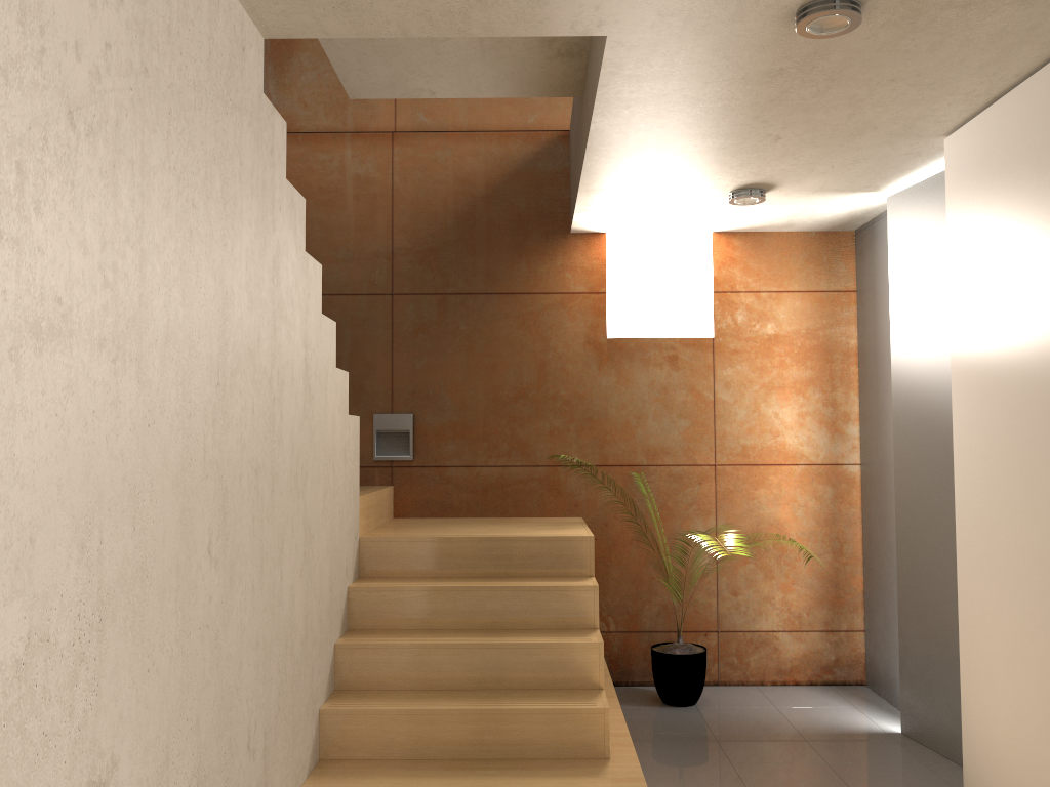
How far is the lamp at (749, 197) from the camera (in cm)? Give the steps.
Edges: (729, 197), (765, 196)
True span ≈ 17.3 cm
Apparent span = sqrt((765 - 729)^2 + (197 - 196)^2) = 36 px
Focal length ≈ 910 px
Distance = focal length * true span / apparent span = 910 * 17.3 / 36 = 437.3 cm
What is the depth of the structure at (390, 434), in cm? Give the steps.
Edges: (393, 413), (393, 460)
True span ≈ 26.1 cm
Apparent span = 460 - 413 = 47 px
Distance = focal length * true span / apparent span = 910 * 26.1 / 47 = 505.3 cm
